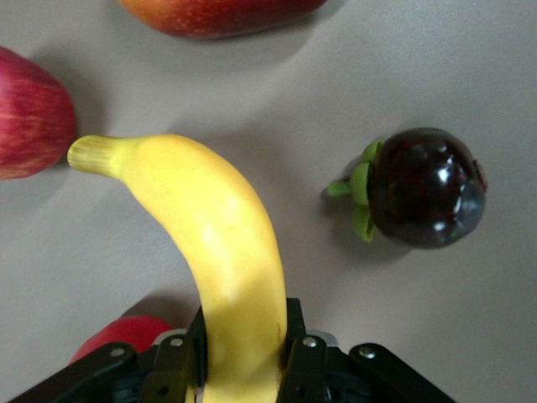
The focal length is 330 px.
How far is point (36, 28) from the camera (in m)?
0.20
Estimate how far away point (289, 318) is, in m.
0.14
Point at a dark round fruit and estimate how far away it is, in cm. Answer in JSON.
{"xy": [425, 182], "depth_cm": 14.5}
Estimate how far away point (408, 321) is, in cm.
20.7
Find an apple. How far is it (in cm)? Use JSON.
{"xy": [36, 105], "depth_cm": 16.0}
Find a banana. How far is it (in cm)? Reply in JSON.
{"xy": [213, 214], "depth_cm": 12.0}
